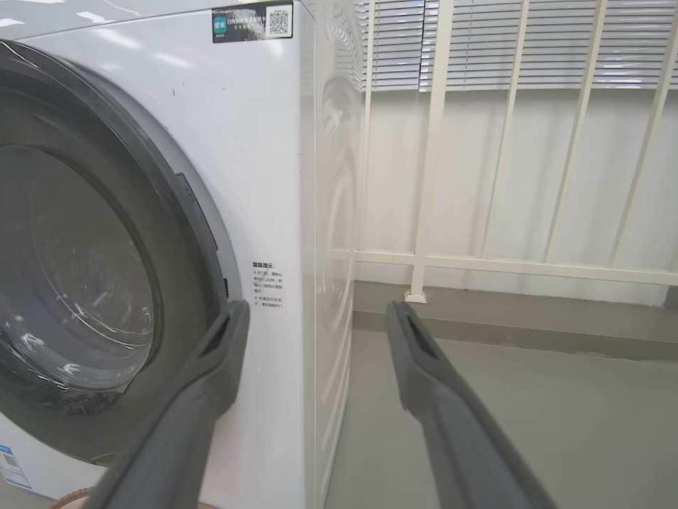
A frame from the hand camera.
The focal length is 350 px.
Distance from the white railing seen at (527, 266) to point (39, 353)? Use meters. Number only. 1.184
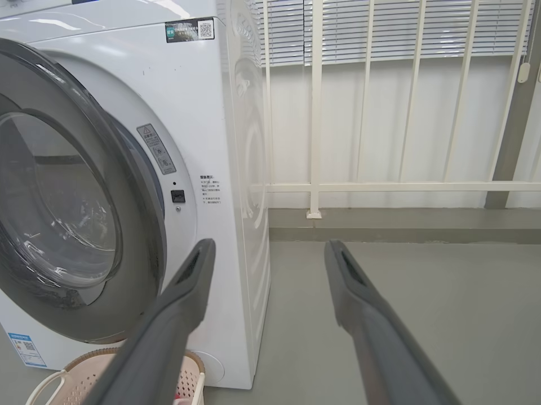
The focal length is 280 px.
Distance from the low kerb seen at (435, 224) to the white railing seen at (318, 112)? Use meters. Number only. 0.690
